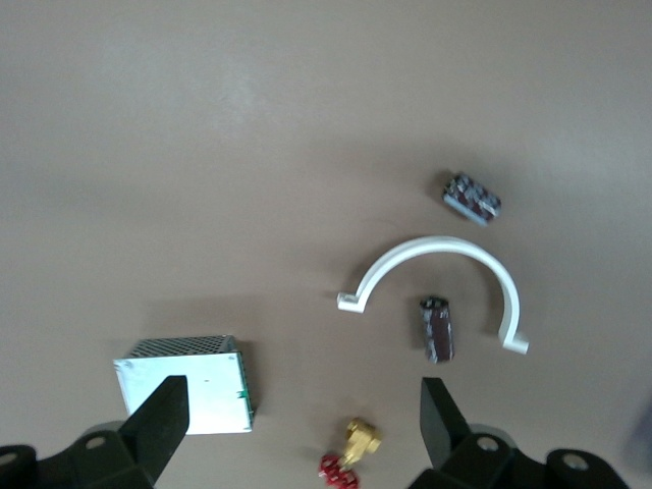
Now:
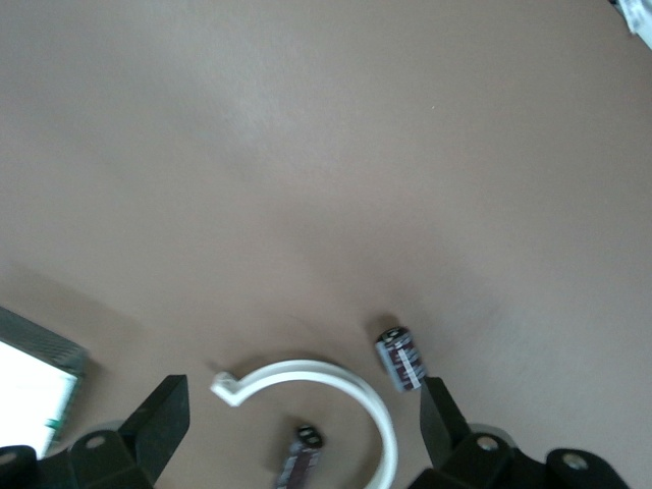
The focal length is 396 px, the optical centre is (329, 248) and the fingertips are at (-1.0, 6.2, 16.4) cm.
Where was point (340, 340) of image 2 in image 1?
[414, 215]
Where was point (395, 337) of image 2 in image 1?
[456, 185]
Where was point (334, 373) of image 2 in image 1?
[423, 242]
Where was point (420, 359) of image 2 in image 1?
[486, 190]
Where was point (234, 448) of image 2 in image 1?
[381, 345]
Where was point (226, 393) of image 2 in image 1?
[352, 305]
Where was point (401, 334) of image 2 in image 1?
[459, 179]
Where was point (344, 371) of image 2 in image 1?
[431, 237]
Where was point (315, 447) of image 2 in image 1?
[443, 309]
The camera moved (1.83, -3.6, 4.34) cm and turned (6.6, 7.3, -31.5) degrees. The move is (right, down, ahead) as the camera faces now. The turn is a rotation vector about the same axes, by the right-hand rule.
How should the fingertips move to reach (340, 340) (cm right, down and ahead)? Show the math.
Same point in image 1: (414, 215)
Lens distortion: small
Corrected for the turn = (414, 215) rotated by (-6.6, -7.3, 31.5) degrees = (357, 294)
Parallax in y = 294 - 340 = -46 px
Pixels from centre = 294 - 248 = 46 px
Depth = (focal length · move down - pixels from centre · move ahead) / parallax = (396 · (-3.6) - 46 · 4.34) / (-46) = (-1425.6 - 199.64) / (-46) = -1625.24 / (-46) = 35.3 cm
Right of the camera = (x - centre x) · depth / focal length = (340 - 329) · 35.3 / 396 = 1.0 cm
Down from the camera = (y - centre y) · depth / focal length = (340 - 248) · 35.3 / 396 = 8.2 cm
Offset = (right, down, depth) - fingertips = (1.0, 8.2, 35.3) - (-1.0, 6.2, 16.4) = (2.0, 2.0, 18.9) cm
Between the fingers? no
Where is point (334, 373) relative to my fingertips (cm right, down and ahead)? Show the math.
Same point in image 1: (423, 242)
Lens distortion: small
Corrected for the turn = (423, 242) rotated by (-6.6, -7.3, 31.5) degrees = (351, 321)
Parallax in y = 321 - 373 = -52 px
Pixels from centre = 321 - 248 = 73 px
Depth = (focal length · move down - pixels from centre · move ahead) / parallax = (396 · (-3.6) - 73 · 4.34) / (-52) = (-1425.6 - 316.82) / (-52) = -1742.42 / (-52) = 33.5 cm
Right of the camera = (x - centre x) · depth / focal length = (334 - 329) · 33.5 / 396 = 0.4 cm
Down from the camera = (y - centre y) · depth / focal length = (373 - 248) · 33.5 / 396 = 10.6 cm
Offset = (right, down, depth) - fingertips = (0.4, 10.6, 33.5) - (-1.0, 6.2, 16.4) = (1.4, 4.4, 17.1) cm
Between the fingers? no
